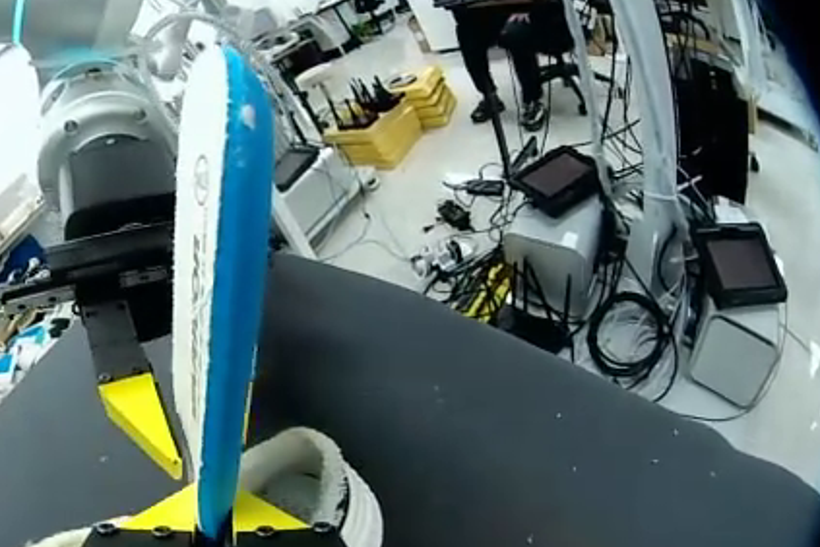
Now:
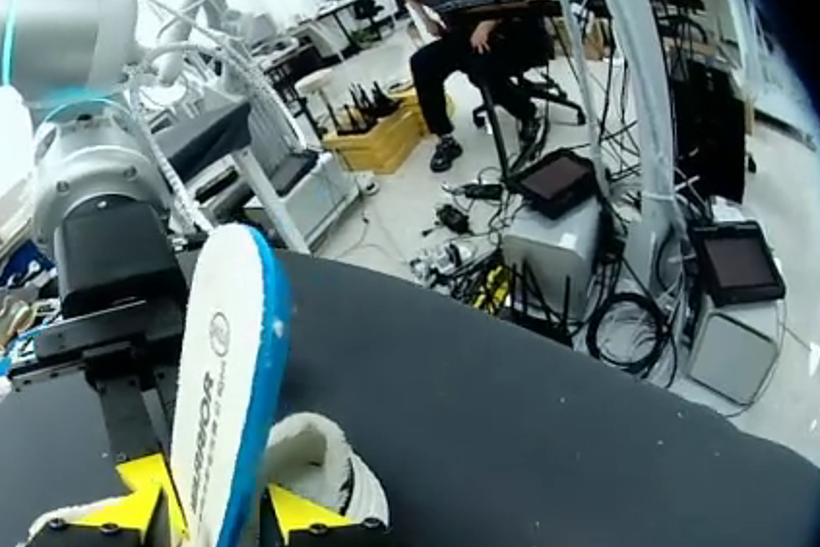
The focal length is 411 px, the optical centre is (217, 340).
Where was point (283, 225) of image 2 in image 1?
[284, 221]
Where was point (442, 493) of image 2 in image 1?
[437, 506]
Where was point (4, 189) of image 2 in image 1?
[5, 184]
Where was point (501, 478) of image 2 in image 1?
[495, 492]
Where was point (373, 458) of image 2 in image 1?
[370, 475]
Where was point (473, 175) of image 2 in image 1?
[475, 171]
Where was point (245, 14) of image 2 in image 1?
[244, 9]
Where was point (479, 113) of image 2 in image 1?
[480, 109]
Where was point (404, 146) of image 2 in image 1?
[405, 141]
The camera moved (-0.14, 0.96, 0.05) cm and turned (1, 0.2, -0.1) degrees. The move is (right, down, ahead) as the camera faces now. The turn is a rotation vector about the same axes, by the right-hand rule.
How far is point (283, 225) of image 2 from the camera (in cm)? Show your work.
Match in image 1: (284, 221)
Lens distortion: small
Without the rotation = (284, 221) rotated by (-1, -0.2, 0.1) degrees = (282, 229)
Parallax in y = 229 - 225 = 4 px, too small to triangulate
Depth ≈ 150.5 cm
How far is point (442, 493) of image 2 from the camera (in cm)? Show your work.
Match in image 1: (437, 506)
Lens distortion: too large to triangulate
Depth ≈ 15.7 cm
